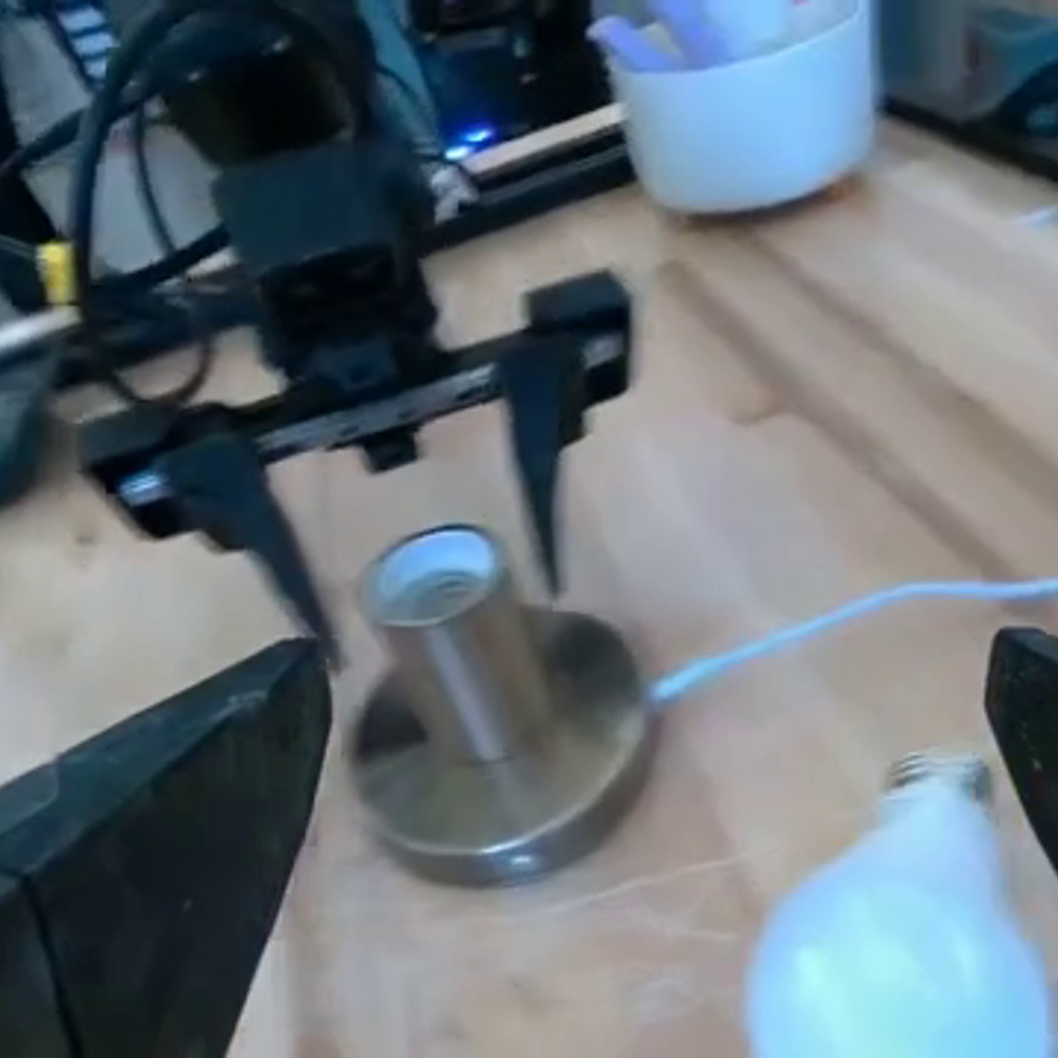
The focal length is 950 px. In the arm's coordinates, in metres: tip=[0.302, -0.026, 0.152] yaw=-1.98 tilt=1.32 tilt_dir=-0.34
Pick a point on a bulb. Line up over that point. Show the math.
Bulb: pixel (891, 974)
Where the gripper would land: below the picture
Offset right in the picture ≈ 0.024 m
Offset up in the picture ≈ 0.018 m
Picture right, in the arm's axes = (cos(yaw), sin(yaw)) = (cos(-1.98), sin(-1.98)) = (-0.398, -0.917)
Picture up, in the arm's axes = (-sin(yaw), cos(yaw)) = (0.917, -0.398)
Move = offset right × picture right + offset up × picture up = 0.024 × (-0.398, -0.917) + 0.018 × (0.917, -0.398) = (0.007, -0.029) m
New position = tip + move = (0.302, -0.026) + (0.007, -0.029) = (0.309, -0.055) m
Length of the move = √(0.007² + (-0.029)²) = 0.030 m
Lined up to begin with (within 0.02 m)? 0.030 ≥ 0.02, so no
